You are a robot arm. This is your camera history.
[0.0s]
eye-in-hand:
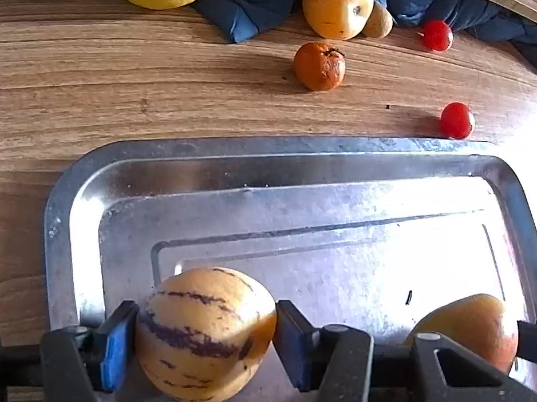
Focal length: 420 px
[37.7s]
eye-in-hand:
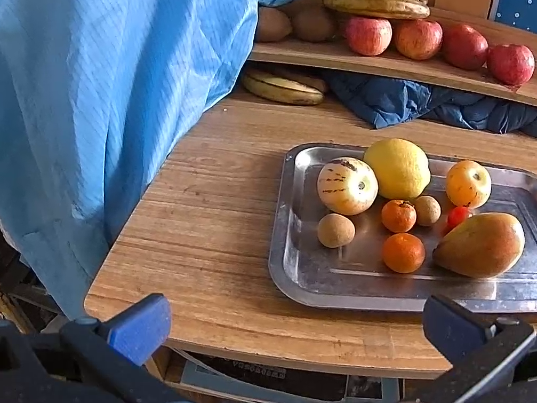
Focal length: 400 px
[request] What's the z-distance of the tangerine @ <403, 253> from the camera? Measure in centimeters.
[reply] 29.1
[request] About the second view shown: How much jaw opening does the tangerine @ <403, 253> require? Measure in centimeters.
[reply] 3.4
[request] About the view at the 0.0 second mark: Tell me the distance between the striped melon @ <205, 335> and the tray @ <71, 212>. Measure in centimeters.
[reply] 8.0
